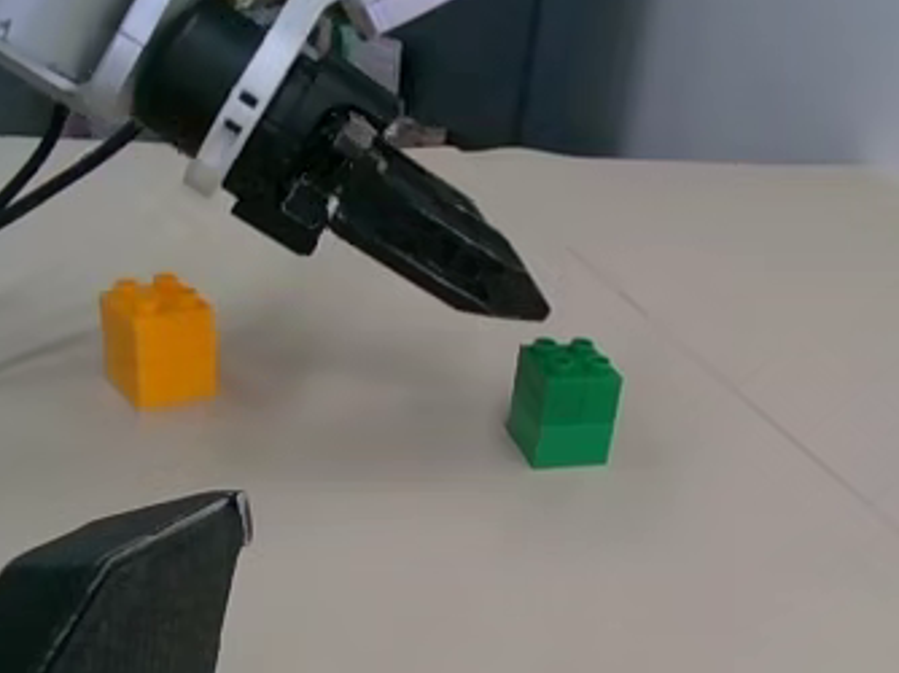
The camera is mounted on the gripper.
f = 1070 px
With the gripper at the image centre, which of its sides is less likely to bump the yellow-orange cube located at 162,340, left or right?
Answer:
Right.
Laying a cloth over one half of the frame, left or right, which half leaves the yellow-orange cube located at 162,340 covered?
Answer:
Left.
